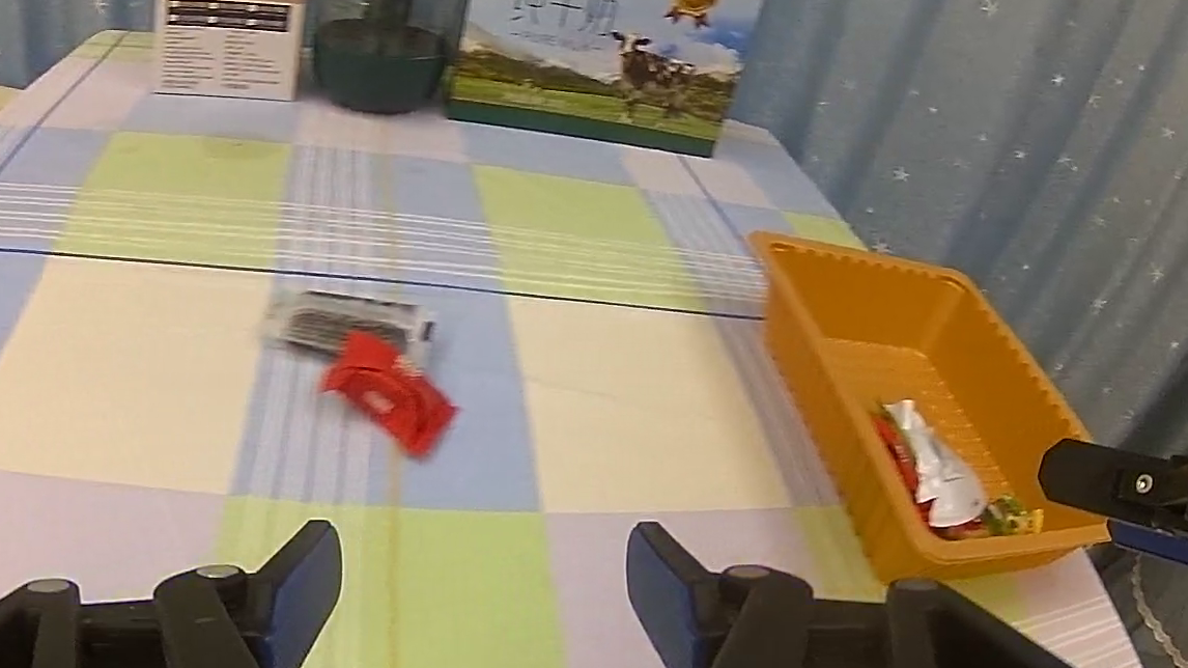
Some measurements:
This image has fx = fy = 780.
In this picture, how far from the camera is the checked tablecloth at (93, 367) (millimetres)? approximately 373 millimetres
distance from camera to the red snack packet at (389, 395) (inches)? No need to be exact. approximately 15 inches
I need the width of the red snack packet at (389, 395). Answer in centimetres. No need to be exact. approximately 4 centimetres
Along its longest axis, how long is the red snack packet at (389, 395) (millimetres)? approximately 69 millimetres
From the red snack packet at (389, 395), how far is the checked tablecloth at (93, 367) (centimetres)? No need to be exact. approximately 16 centimetres
